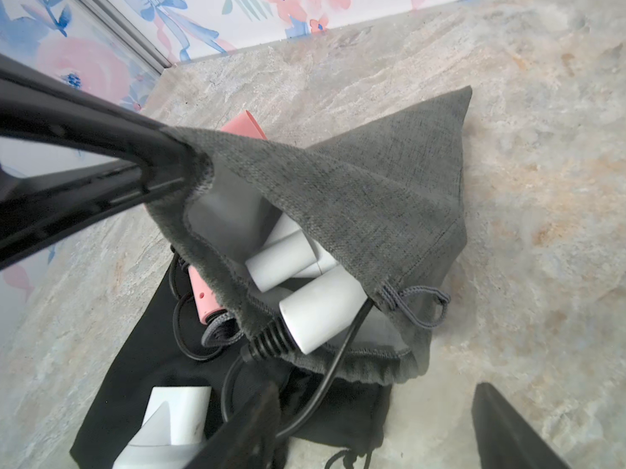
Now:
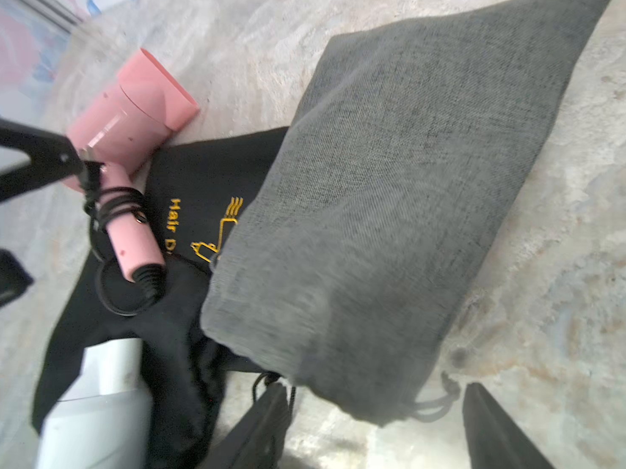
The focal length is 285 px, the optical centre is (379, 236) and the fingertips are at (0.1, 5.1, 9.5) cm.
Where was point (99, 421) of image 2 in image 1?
out of view
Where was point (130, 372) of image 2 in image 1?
[199, 423]
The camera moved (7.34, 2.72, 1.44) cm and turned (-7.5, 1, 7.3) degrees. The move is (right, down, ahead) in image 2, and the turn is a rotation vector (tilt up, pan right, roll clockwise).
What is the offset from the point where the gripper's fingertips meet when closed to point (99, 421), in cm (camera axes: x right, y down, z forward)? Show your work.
In image 1: out of view, so can't triangulate
Depth ≈ 21.3 cm
Right of the camera ≈ -21.0 cm
Down from the camera ≈ 13.0 cm
From the fingertips = (right, down, depth) - fingertips = (-21.0, 13.0, 21.3) - (0.1, 5.1, 9.5) = (-21.1, 7.9, 11.8) cm
Would closing now pinch that exact spot? no
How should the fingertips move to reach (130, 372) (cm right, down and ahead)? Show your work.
In image 1: (199, 423)
Lens distortion: small
Corrected for the turn = (199, 423) rotated by (7.5, -1, -7.3) degrees = (228, 395)
Parallax in x = 228 - 130 = 98 px
Pixels from centre = 228 - 379 = -151 px
Depth = (focal length · move right - pixels from centre · move ahead) / parallax = (285 · 7.34 - (-151) · 1.44) / 98 = (2091.9 - (-217.44)) / 98 = 2309.34 / 98 = 23.6 cm
Right of the camera ≈ -20.6 cm
Down from the camera ≈ 10.6 cm
From the fingertips = (right, down, depth) - fingertips = (-20.6, 10.6, 23.6) - (0.1, 5.1, 9.5) = (-20.7, 5.5, 14.1) cm
Would closing now pinch that exact spot? no
